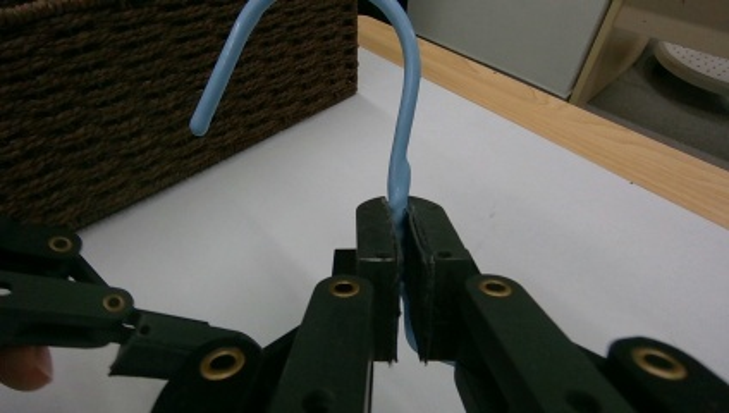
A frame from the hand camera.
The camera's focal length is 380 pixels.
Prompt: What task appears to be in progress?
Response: The gripper appears to be grasping a curved blue item in order to lift or move it.

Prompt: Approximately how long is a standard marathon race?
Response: A standard marathon is approximately 42.2 kilometres long.

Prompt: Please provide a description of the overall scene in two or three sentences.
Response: A black jointed gripper with brass-coloured rivets extends over a white surface that has a light wooden edge. Its jaws are closed around a curved, light blue item, and a dark brown woven basket stands to the left. A fingertip is visible at the lower left, and a grey panel and part of a shelf appear in the background.

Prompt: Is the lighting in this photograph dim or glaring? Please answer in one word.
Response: Dim

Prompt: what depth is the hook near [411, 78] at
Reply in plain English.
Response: In camera coordinates, the hook near [411, 78] has a depth of 9.7 centimetres.

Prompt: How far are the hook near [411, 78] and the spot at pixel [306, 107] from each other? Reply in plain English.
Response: The segment joining the hook near [411, 78] and the spot at pixel [306, 107] has a length of 21.9 centimetres.

